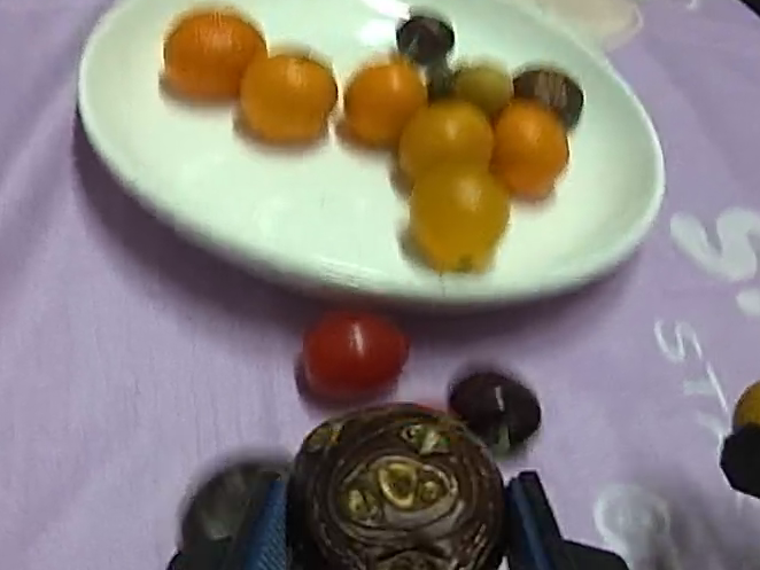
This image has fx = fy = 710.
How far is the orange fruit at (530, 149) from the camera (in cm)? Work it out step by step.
Physical size ≈ 3.4 cm
Edges: (493, 131), (565, 167)
Apparent size = √((565 - 493)² + (167 - 131)²) = 80 px
Distance = focal length · physical size / apparent size = 710 · 3.4 / 80 = 30.2 cm
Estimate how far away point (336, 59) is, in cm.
33.9
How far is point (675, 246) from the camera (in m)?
0.31
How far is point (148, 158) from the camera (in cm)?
25.5
